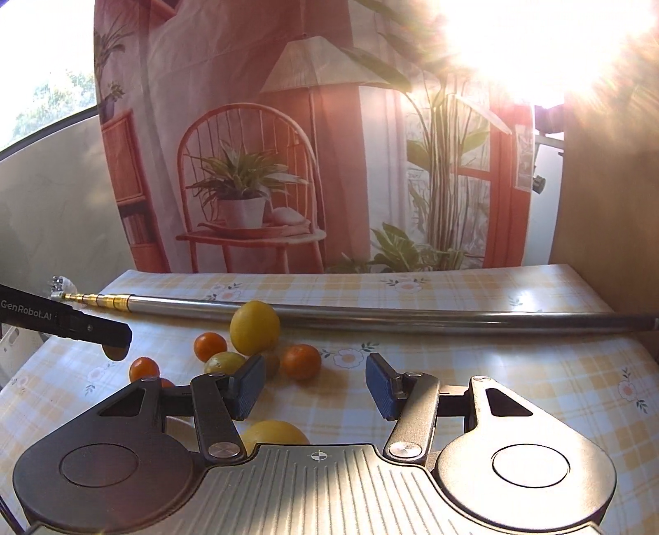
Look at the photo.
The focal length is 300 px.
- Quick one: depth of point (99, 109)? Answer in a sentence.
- Point (99, 109) sits about 28.1 inches away.
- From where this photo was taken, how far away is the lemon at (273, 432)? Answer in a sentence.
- The camera is 7.4 inches from the lemon at (273, 432).
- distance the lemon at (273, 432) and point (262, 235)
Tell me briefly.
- ~26.3 inches
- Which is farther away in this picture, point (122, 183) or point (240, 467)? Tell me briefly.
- Farther: point (122, 183)
